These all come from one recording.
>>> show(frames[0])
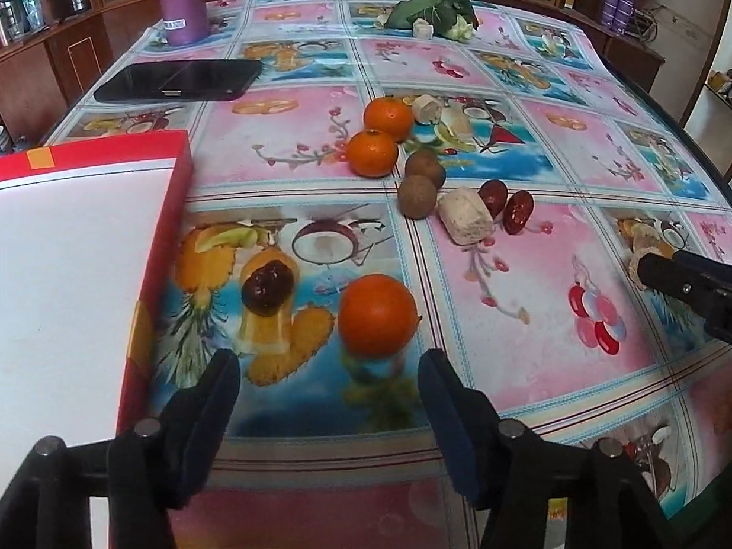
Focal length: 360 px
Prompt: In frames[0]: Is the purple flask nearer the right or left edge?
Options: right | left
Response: left

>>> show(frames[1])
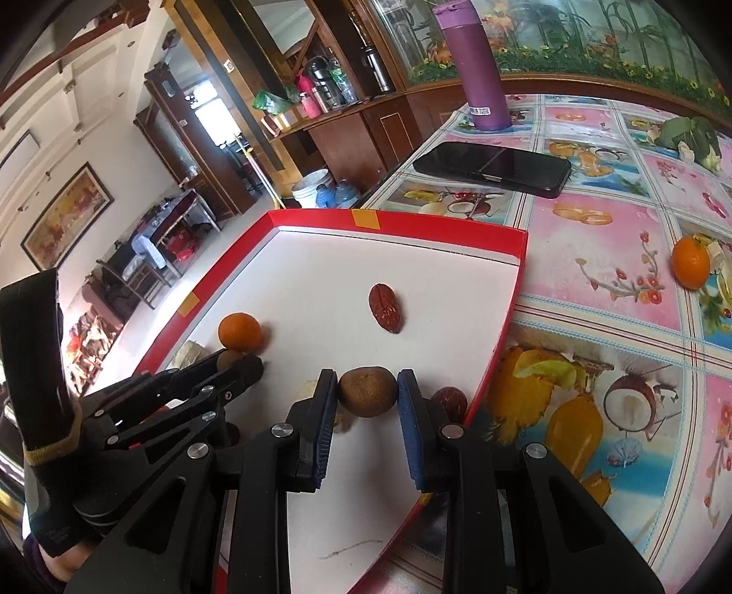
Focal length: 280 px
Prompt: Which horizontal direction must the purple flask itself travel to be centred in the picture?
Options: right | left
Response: left

